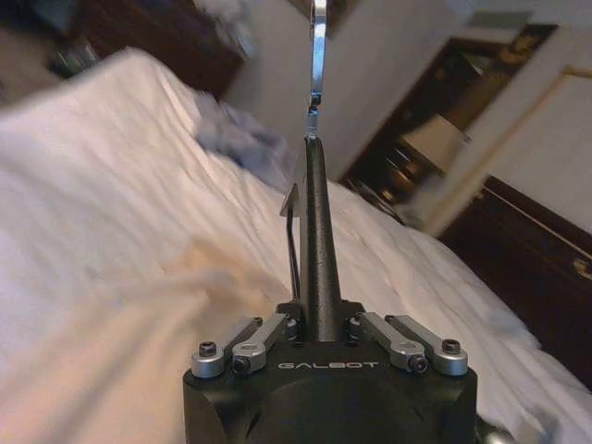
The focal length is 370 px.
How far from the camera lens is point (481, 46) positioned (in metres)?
3.122

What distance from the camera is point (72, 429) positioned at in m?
0.291

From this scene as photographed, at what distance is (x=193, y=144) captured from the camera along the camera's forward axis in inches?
41.36

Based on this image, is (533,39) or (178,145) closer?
(178,145)

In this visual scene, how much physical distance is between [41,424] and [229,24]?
9.819 feet

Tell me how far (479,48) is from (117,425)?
3.735m

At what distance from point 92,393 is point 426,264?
1.471 meters

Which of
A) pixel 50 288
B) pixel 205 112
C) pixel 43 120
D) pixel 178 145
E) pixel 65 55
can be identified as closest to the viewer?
pixel 50 288

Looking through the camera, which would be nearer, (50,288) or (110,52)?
(50,288)

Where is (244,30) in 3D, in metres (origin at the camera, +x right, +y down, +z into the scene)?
(-0.415, -1.530, 2.816)

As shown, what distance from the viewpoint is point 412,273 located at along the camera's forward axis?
1246 mm

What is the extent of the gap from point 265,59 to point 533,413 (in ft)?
10.903

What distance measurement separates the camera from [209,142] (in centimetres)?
108.5

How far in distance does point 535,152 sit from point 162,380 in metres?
2.546

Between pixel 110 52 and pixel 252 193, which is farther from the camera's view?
pixel 110 52

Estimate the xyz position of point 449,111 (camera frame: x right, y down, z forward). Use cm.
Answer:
(127.4, -97.3, 305.9)

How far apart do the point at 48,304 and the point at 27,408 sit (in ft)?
0.387

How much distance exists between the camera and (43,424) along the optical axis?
28.1 centimetres

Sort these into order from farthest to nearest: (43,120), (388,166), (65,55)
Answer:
(388,166), (65,55), (43,120)

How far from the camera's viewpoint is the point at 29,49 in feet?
8.119

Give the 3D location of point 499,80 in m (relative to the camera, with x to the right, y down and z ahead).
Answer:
(1.520, -1.104, 2.734)

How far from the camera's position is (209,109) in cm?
140.9

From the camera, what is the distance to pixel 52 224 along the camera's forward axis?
0.470 meters
